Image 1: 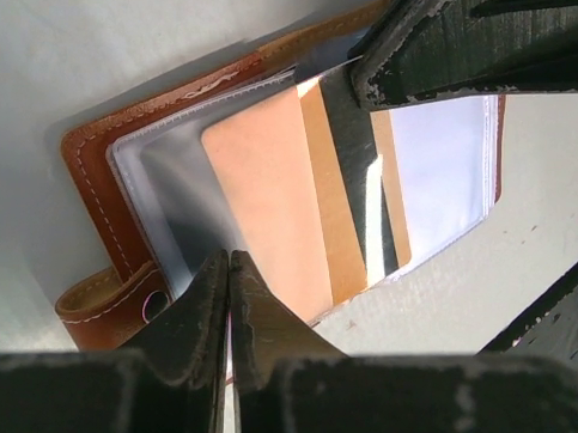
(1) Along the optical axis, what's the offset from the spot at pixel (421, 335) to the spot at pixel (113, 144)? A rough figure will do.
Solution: Around -13 cm, I think.
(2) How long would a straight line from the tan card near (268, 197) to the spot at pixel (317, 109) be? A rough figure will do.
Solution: Around 3 cm.
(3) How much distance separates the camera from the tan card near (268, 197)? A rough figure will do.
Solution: I'd estimate 15 cm.
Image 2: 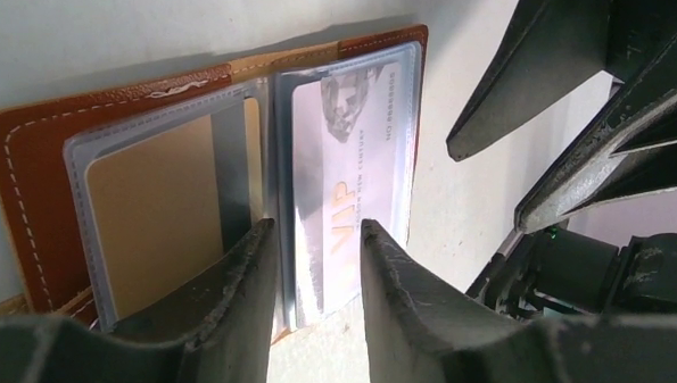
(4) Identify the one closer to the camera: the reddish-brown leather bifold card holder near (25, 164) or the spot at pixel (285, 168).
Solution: The reddish-brown leather bifold card holder near (25, 164) sits closer.
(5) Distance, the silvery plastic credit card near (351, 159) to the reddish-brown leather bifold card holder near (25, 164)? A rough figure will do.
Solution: My estimate is 10 cm.
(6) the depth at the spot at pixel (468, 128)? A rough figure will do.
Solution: Roughly 19 cm.
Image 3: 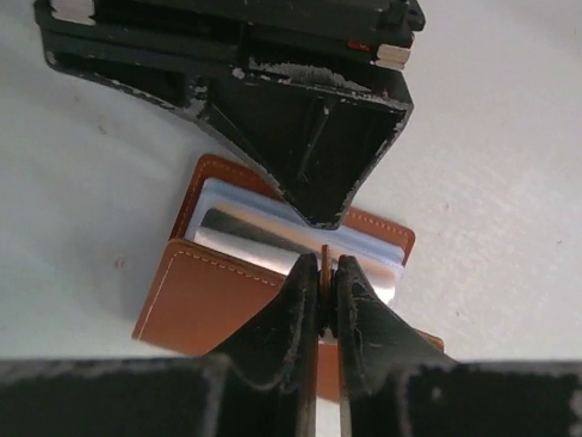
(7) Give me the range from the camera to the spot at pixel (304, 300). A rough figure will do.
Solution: Roughly 11 cm from the viewpoint.
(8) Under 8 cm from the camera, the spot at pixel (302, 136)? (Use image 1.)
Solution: Nope.
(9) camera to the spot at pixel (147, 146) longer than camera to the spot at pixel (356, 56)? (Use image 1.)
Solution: Nope.
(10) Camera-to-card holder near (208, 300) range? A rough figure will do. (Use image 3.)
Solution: Estimated at 20 cm.
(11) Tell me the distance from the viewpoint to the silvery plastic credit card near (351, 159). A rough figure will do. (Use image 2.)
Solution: Approximately 17 cm.
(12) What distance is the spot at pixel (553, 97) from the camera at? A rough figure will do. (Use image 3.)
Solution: That's 25 cm.
